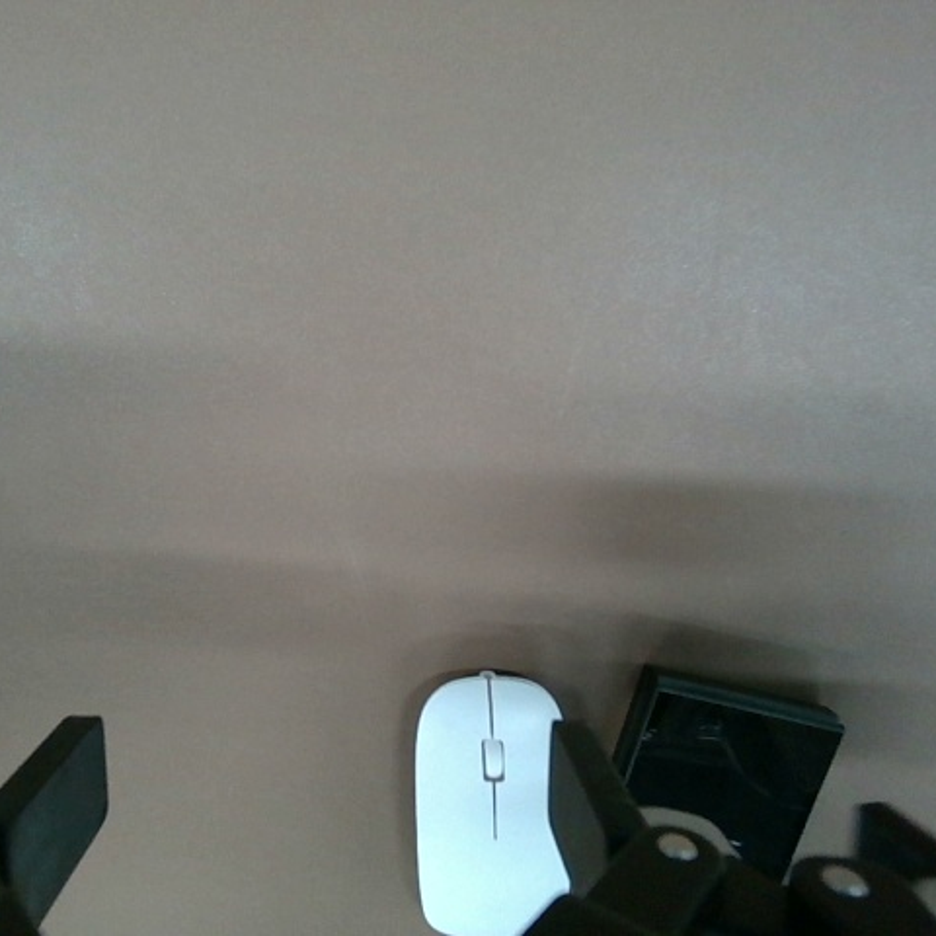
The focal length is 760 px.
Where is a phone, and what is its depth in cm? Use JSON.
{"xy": [724, 763], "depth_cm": 27.1}
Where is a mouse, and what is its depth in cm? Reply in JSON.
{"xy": [486, 800], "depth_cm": 27.1}
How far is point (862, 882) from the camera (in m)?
0.095
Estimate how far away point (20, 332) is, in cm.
27.1
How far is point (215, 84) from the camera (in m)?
0.253
